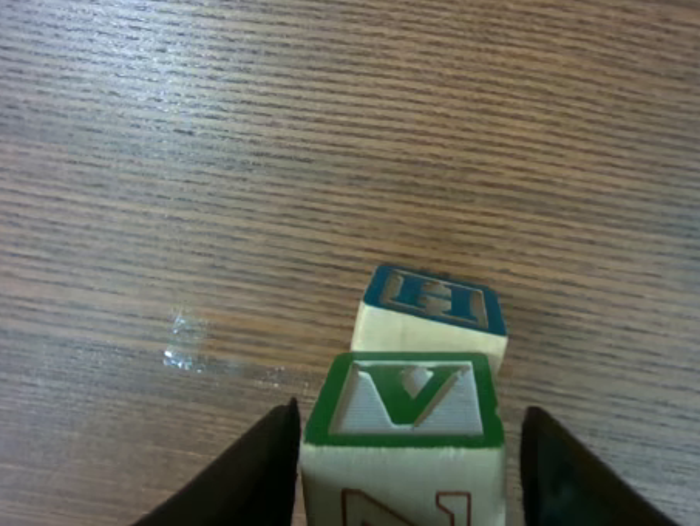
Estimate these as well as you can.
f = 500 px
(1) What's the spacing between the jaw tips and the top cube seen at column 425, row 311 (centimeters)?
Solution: Around 2.3 cm to the top cube seen at column 425, row 311.
